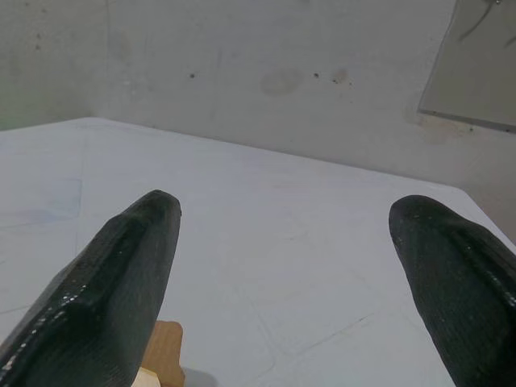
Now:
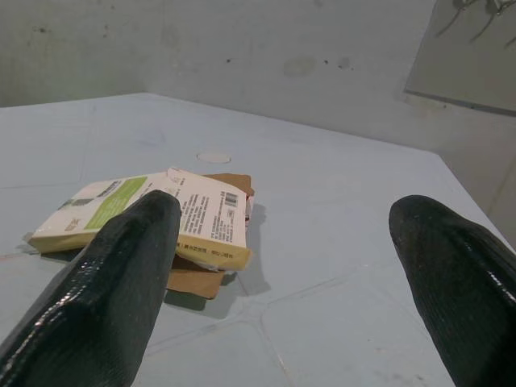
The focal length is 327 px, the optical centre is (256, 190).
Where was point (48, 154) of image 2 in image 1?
out of view
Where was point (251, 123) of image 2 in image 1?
[222, 157]
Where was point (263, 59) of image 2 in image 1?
[237, 73]
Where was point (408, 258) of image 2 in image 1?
on the gripper
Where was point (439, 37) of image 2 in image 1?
[464, 41]
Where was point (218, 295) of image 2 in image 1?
out of view
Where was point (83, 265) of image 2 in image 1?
on the gripper
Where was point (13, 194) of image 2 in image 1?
out of view
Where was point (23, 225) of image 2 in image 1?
out of view
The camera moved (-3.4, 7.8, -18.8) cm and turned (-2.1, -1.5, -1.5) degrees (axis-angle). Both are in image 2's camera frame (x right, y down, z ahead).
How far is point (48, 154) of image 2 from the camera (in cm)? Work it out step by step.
Same point in image 1: out of view, so can't triangulate
Estimated depth ≈ 40.2 cm
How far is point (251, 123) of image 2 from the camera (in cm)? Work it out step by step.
Same point in image 1: (222, 157)
Lens distortion: small
Corrected for the turn = (222, 157) rotated by (2.1, 1.5, 1.5) degrees = (232, 144)
Parallax in y = 144 - 123 = 21 px
Pixels from centre = 144 - 190 = -46 px
Depth = (focal length × move down - pixels from centre × move ahead) / parallax = (327 × 7.8 - (-46) × (-18.8)) / 21 = (2550.6 - 864.8) / 21 = 1685.8 / 21 = 80.3 cm
